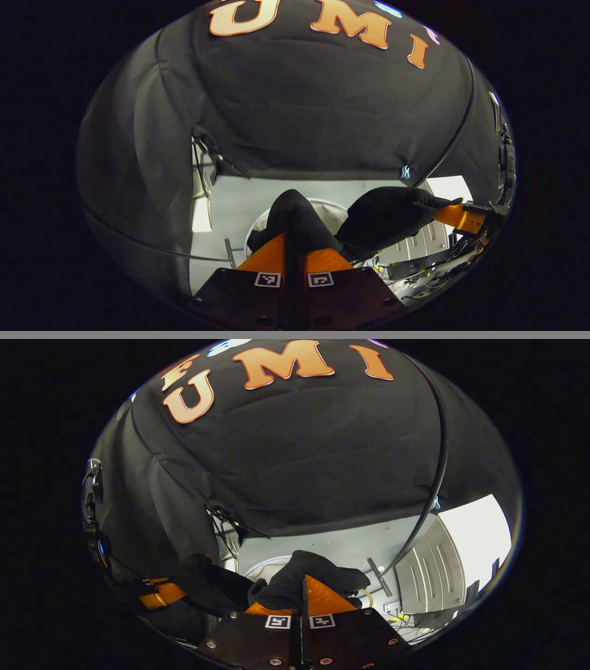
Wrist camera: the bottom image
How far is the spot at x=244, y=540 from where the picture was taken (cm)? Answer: about 132.2 cm
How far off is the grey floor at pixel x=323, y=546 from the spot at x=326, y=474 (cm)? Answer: about 69.6 cm
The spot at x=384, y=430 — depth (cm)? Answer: about 51.4 cm
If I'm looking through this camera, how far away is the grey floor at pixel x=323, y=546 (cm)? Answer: about 116.4 cm
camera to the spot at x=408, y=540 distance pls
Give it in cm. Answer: about 38.8 cm
